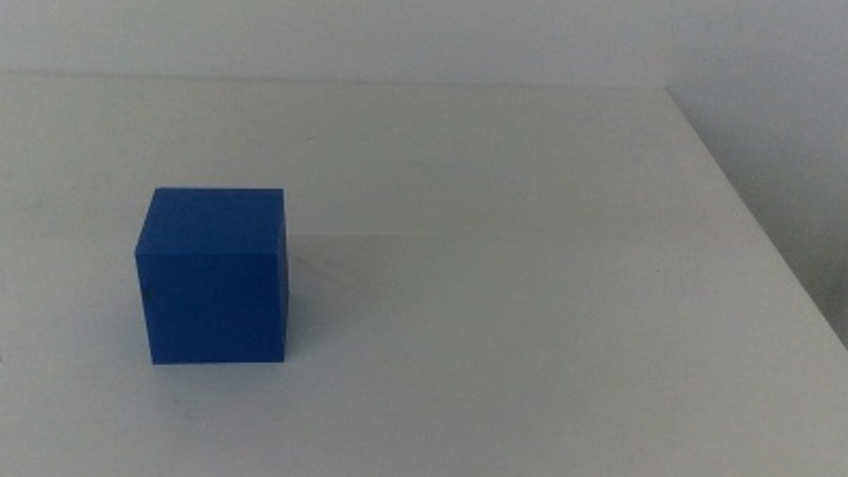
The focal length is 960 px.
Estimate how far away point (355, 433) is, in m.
0.355
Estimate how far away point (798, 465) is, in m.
0.352
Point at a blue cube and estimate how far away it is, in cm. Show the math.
Position in the image: (213, 232)
Edge pixels: (210, 188), (213, 362)
Span in pixels = sqrt((213 - 210)**2 + (362 - 188)**2) = 174 px
Actual span ~ 7.0 cm
Distance from the camera = focal length * actual span / span in pixels = 960 * 7.0 / 174 = 38.6 cm
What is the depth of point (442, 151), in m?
0.564
